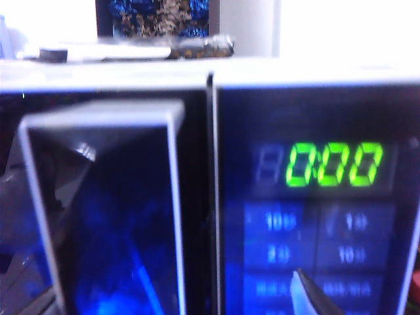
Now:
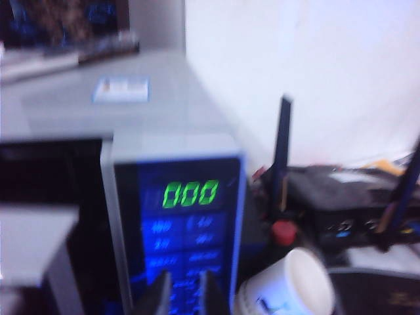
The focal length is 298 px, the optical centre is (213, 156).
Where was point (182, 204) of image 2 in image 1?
[321, 182]
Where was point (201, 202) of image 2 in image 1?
[354, 181]
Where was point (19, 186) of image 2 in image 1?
hidden
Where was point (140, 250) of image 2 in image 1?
[242, 260]
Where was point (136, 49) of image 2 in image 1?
[229, 52]
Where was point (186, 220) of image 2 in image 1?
[324, 213]
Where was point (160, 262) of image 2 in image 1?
[272, 289]
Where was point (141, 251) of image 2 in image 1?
[243, 262]
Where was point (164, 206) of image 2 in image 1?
[289, 182]
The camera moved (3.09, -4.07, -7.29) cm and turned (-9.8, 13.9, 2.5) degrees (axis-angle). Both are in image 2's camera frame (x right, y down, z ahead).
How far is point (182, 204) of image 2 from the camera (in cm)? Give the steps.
Match in image 1: (321, 182)
Lens distortion: small
With the camera's turn undone = (321, 182) rotated by (9.8, -13.9, -2.5) degrees = (244, 128)
Shift in y = 128 - 204 = -76 px
Pixels from centre = 128 - 156 = -28 px
Depth = (focal length × move down - pixels from centre × move ahead) / shift = (298 × (-4.07) - (-28) × (-7.29)) / (-76) = (-1212.86 - 204.12) / (-76) = -1416.98 / (-76) = 18.6 cm
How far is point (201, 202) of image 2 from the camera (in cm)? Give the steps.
Match in image 1: (354, 181)
Lens distortion: small
With the camera's turn undone = (354, 181) rotated by (9.8, -13.9, -2.5) degrees = (273, 126)
Shift in y = 126 - 202 = -76 px
Pixels from centre = 126 - 156 = -30 px
Depth = (focal length × move down - pixels from centre × move ahead) / shift = (298 × (-4.07) - (-30) × (-7.29)) / (-76) = (-1212.86 - 218.7) / (-76) = -1431.56 / (-76) = 18.8 cm
